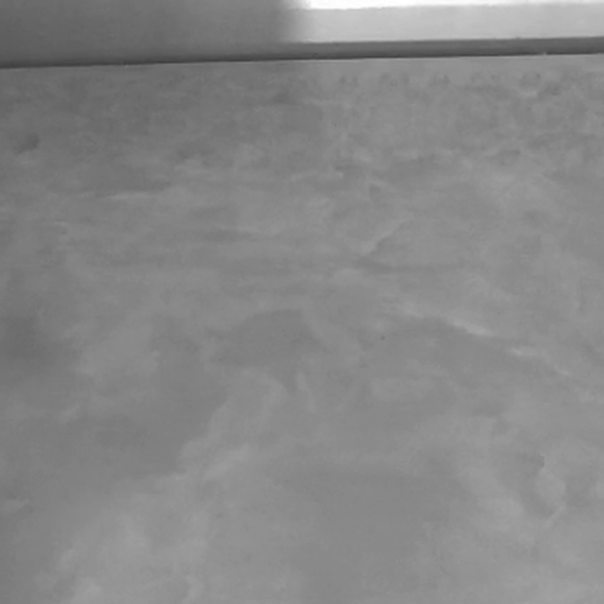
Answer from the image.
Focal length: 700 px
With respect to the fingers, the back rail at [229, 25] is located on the left.
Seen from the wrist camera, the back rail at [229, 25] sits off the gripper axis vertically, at 6 cm up.
